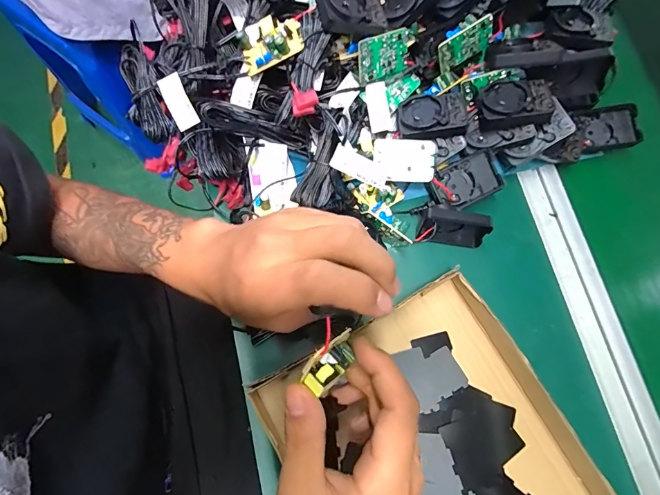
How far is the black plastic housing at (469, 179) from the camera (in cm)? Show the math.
Edges: (432, 200), (496, 168)
Physical span ≈ 6.5 cm
Span in the image = √((496 - 432)² + (200 - 168)²) = 72 px
Focal length ≈ 390 px
Distance = focal length · physical span / span in the image = 390 · 6.5 / 72 = 35.2 cm
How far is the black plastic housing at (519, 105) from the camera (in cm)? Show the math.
Edges: (477, 111), (552, 98)
Physical span ≈ 6.7 cm
Span in the image = √((552 - 477)² + (111 - 98)²) = 76 px
Distance = focal length · physical span / span in the image = 390 · 6.7 / 76 = 34.4 cm
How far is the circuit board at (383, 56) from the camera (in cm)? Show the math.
Edges: (406, 27), (361, 84)
Physical span ≈ 6.4 cm
Span in the image = √((406 - 361)² + (84 - 27)²) = 73 px
Distance = focal length · physical span / span in the image = 390 · 6.4 / 73 = 34.2 cm
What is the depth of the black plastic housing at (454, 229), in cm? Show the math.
Edges: (420, 221), (491, 231)
Physical span ≈ 6.4 cm
Span in the image = √((491 - 420)² + (231 - 221)²) = 72 px
Distance = focal length · physical span / span in the image = 390 · 6.4 / 72 = 34.7 cm
